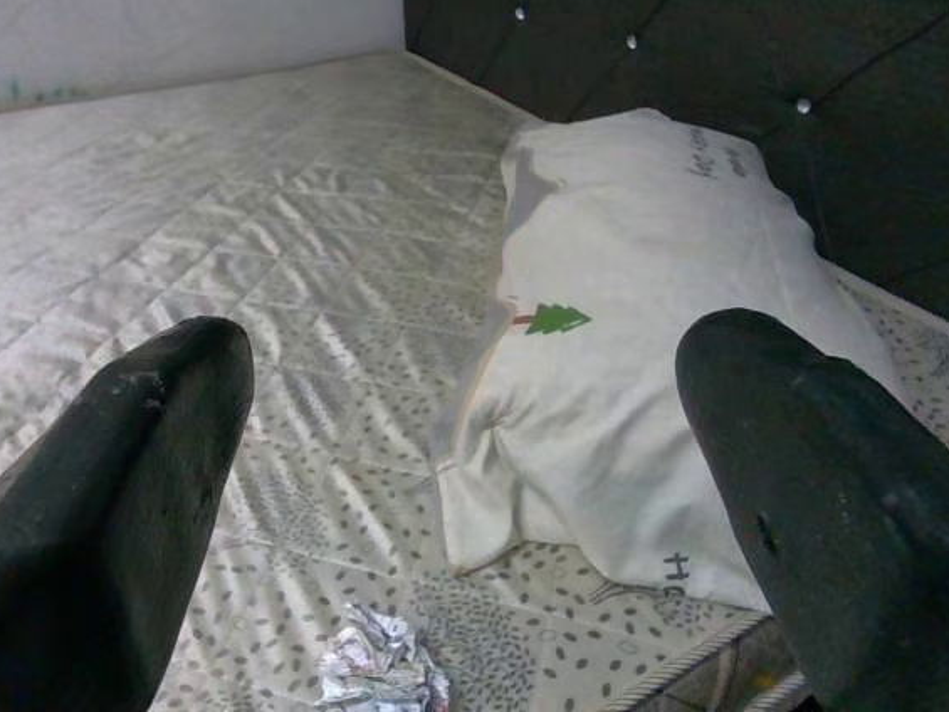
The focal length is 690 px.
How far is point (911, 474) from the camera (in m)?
0.060
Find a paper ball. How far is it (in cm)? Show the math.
Location: (382, 664)
Endpoints: (321, 659), (430, 659)
Apparent size = 430 - 321 = 109 px
Real size ≈ 7.2 cm
Depth = focal length × real size / apparent size = 690 × 7.2 / 109 = 45.6 cm
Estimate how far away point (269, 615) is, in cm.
47.4
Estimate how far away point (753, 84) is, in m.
0.857
